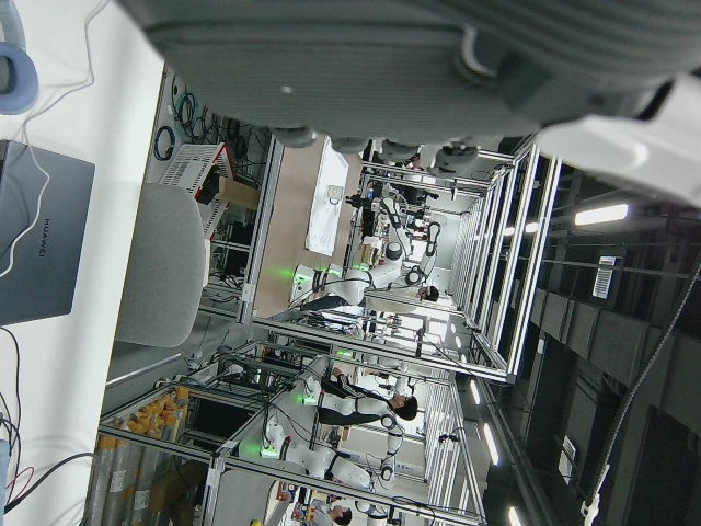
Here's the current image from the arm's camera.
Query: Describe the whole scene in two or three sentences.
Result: The photo, turned on its side, shows a robotics workspace with white robot arms mounted at workstations inside metal frames, and a few people among them. A white table with a dark Huawei laptop, blue-grey headphones and cables runs along one edge, with a grey chair beside it. A large, blurred grey ribbed object close to the camera blocks part of the view.
Query: Need depth of the spot at pixel (297, 31) from the camera. Give it in centimeters.
Result: It's about 9.0 cm away.
Query: The point at (417, 67) is how far from the camera (centimeters)?
Result: The camera is 9.5 cm from the point at (417, 67).
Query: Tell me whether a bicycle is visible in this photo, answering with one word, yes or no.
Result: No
Query: Along the viewing direction, how far away is the spot at pixel (16, 361) (centimeters)?
Result: Looks like 92.7 cm.
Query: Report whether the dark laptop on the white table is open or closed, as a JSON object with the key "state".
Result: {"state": "closed"}
Query: Find the distance between the spot at pixel (73, 468) and the camera. Give it in centimeters.
Result: It's about 103.8 cm away.
